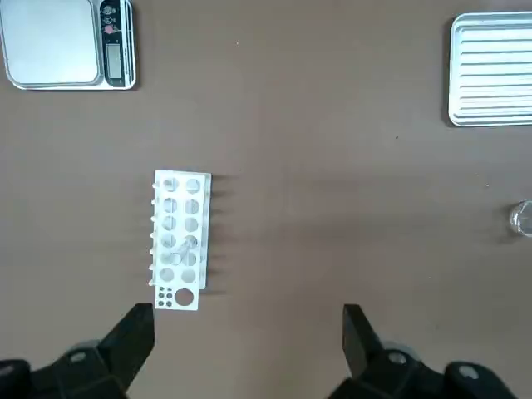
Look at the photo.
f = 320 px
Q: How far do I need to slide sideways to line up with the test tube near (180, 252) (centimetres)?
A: left: 13.5cm
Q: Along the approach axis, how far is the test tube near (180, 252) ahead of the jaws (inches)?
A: 13.6in
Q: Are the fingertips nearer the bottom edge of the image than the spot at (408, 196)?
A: yes
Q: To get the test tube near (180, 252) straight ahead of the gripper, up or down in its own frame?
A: down
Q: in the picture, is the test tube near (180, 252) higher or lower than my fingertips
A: higher
